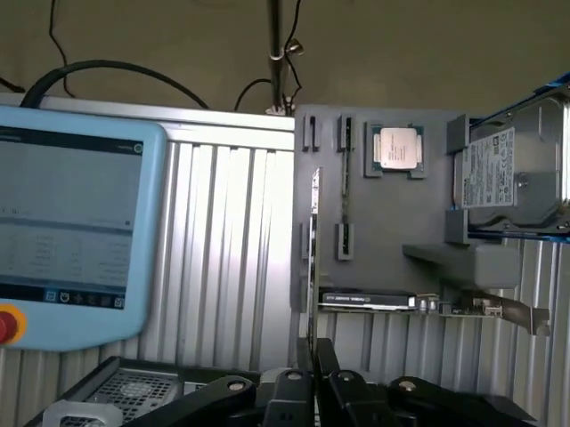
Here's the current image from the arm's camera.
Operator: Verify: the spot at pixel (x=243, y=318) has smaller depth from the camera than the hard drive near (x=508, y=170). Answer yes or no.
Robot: no
